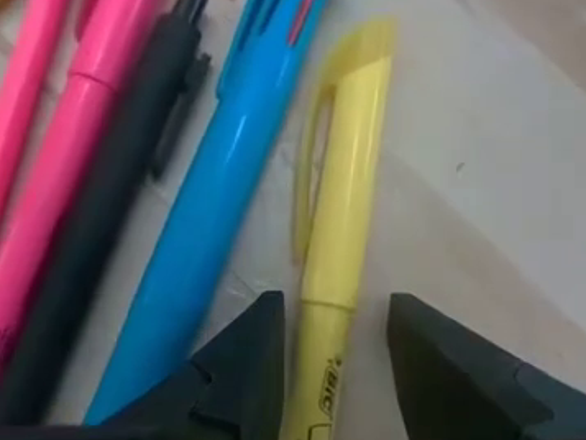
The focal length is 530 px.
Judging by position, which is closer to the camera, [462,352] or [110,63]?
[462,352]

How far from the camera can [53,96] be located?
109 millimetres

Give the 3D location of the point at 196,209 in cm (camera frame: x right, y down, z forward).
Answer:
(-1.8, -0.2, 9.8)

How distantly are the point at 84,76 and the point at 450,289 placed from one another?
8.4 centimetres

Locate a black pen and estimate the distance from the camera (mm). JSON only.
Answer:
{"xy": [114, 173], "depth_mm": 102}

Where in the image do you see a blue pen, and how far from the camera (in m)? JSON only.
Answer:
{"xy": [228, 156], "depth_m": 0.100}

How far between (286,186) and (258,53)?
0.03 m

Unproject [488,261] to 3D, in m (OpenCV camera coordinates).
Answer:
(0.040, 0.009, 0.109)

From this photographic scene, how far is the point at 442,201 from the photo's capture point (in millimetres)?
111

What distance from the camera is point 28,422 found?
0.09 m

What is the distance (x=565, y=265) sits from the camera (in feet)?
0.36

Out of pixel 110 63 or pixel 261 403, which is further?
pixel 110 63

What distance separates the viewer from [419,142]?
0.369 feet

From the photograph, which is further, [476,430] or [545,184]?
[545,184]

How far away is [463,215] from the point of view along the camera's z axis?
0.11 m

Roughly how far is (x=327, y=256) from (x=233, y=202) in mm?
21

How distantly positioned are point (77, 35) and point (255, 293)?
0.210ft

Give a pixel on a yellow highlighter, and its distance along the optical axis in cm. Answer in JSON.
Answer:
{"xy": [335, 207], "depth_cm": 10.4}

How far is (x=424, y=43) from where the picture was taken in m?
0.12

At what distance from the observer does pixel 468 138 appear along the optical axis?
0.373 feet
